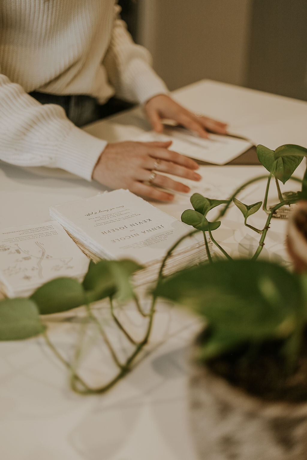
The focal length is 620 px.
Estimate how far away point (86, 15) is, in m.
1.13
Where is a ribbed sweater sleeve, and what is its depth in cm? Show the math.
Position in the image: (130, 66)
Edges: (114, 7), (145, 101)
Apparent span = sqrt((145 - 114)**2 + (101 - 7)**2) = 99 px
Real span ~ 21.8 cm
Distance = focal length * real span / apparent span = 620 * 21.8 / 99 = 136.5 cm
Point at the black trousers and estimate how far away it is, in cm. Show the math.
Position in the image: (82, 107)
Edges: (29, 94), (133, 106)
Apparent span = sqrt((133 - 29)**2 + (106 - 94)**2) = 105 px
Real span ~ 22.3 cm
Distance = focal length * real span / apparent span = 620 * 22.3 / 105 = 131.7 cm
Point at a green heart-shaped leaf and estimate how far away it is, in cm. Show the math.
Position in the image: (239, 299)
Edges: (158, 285), (302, 309)
Apparent span = sqrt((302 - 158)**2 + (309 - 285)**2) = 146 px
Real span ~ 12.9 cm
Distance = focal length * real span / apparent span = 620 * 12.9 / 146 = 54.8 cm
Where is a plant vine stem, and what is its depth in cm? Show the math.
Position in the image: (145, 339)
Edges: (98, 393), (195, 230)
Apparent span = sqrt((195 - 98)**2 + (393 - 230)**2) = 190 px
Real span ~ 20.5 cm
Distance = focal length * real span / apparent span = 620 * 20.5 / 190 = 66.9 cm
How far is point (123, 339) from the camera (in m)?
0.72
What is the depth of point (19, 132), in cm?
99.4
